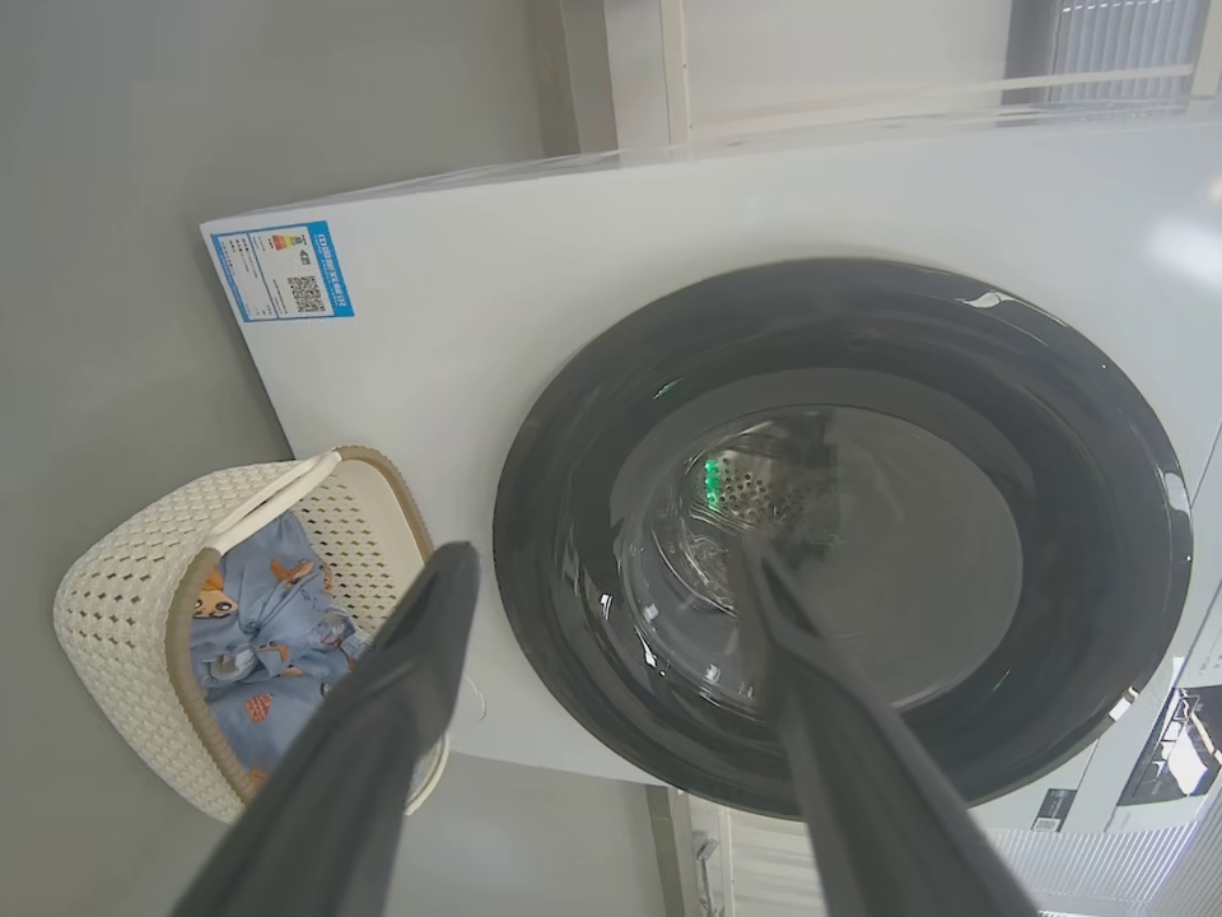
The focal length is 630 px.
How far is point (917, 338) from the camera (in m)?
0.348
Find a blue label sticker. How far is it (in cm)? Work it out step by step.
Position in the image: (278, 263)
Edge pixels: (276, 227), (287, 318)
Size in pixels = sqrt((287 - 276)^2 + (318 - 227)^2) = 92 px
True size: about 6.5 cm
Distance = focal length * true size / size in pixels = 630 * 6.5 / 92 = 44.5 cm
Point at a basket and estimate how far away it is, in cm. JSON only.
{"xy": [130, 587], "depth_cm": 35.1}
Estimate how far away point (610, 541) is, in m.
0.483
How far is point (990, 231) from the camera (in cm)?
33.7
